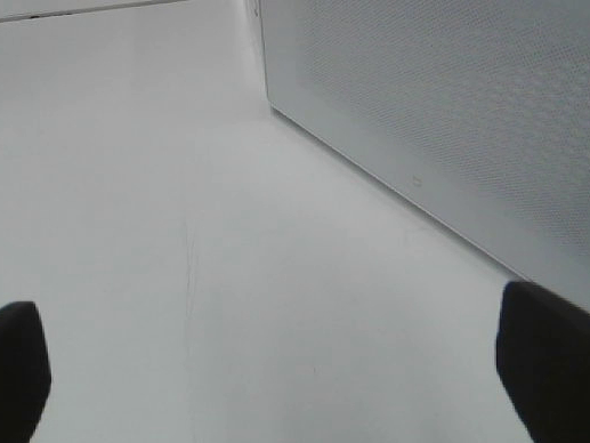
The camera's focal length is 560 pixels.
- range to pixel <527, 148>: 34 centimetres
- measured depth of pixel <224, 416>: 37 centimetres
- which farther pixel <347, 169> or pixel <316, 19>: Pixel <347, 169>
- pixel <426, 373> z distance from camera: 38 centimetres
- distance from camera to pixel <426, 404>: 37 centimetres
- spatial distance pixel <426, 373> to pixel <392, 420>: 4 centimetres
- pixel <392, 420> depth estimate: 36 centimetres
